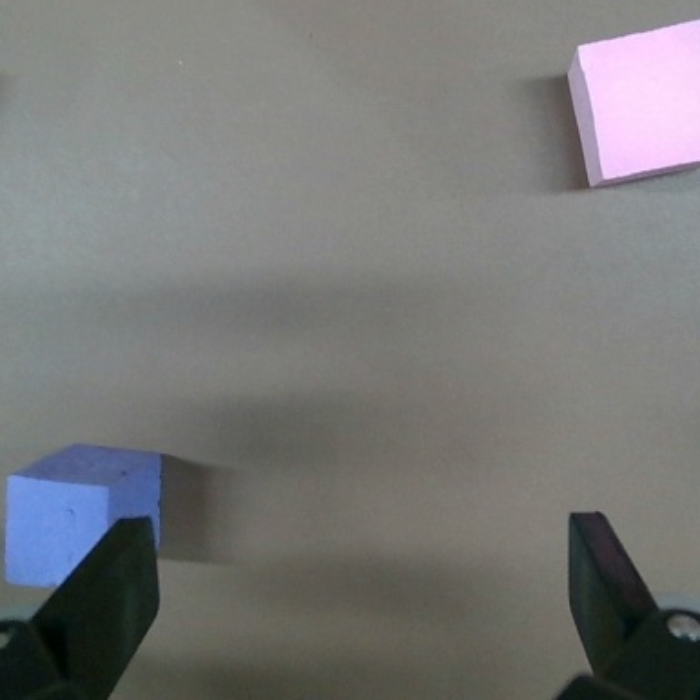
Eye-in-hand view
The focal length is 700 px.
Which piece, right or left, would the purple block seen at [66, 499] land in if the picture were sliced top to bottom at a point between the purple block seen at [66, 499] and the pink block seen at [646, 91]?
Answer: Left.
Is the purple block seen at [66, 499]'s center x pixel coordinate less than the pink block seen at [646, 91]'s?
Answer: Yes.
